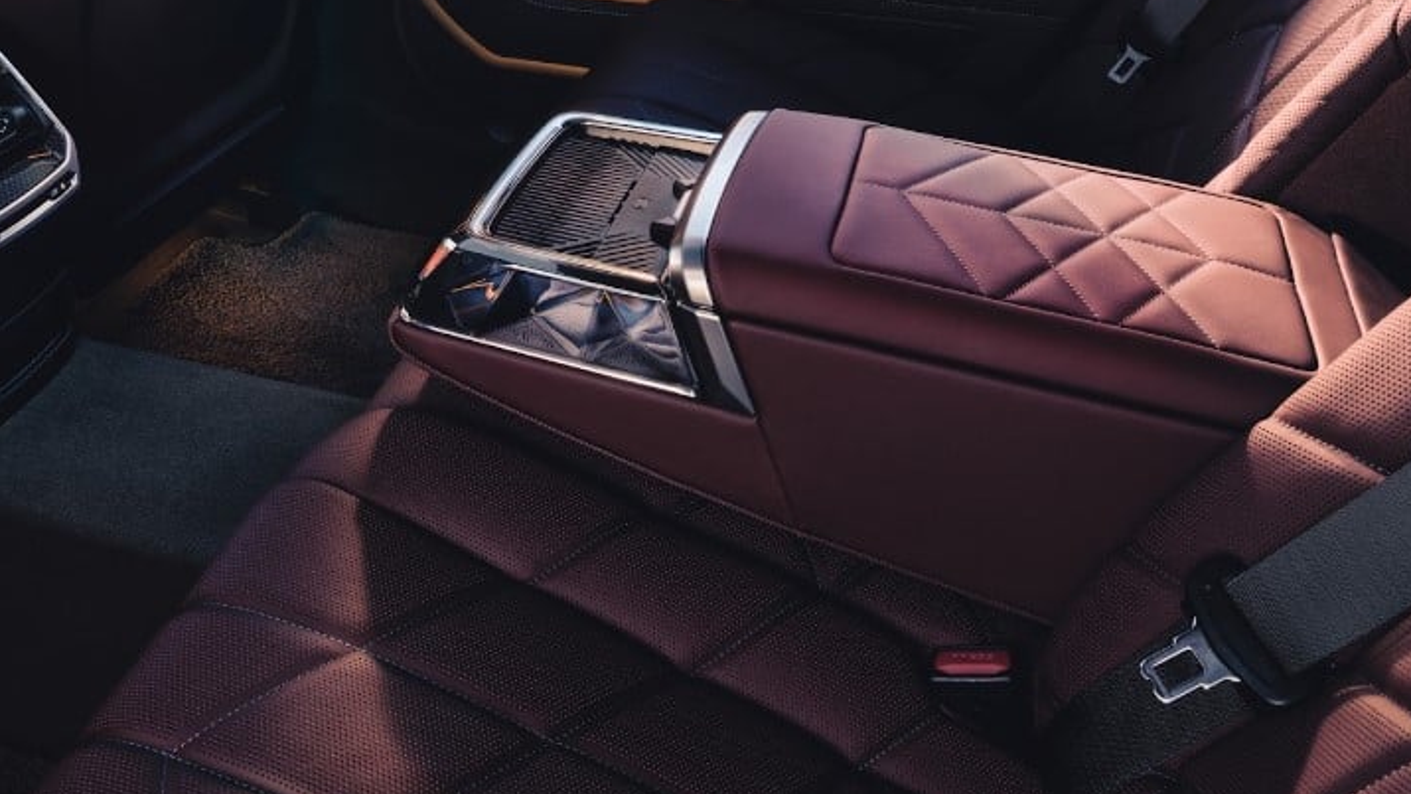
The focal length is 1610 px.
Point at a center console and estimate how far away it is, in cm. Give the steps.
Pixel: (887, 332)
Opposite edges: (421, 285), (1336, 356)
Size in the image = √((1336 - 421)² + (356 - 285)²) = 918 px
Physical size ≈ 50.8 cm
Depth = focal length · physical size / size in the image = 1610 · 50.8 / 918 = 89.1 cm
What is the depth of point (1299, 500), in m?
0.764
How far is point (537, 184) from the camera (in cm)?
113.0
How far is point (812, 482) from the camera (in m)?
0.898
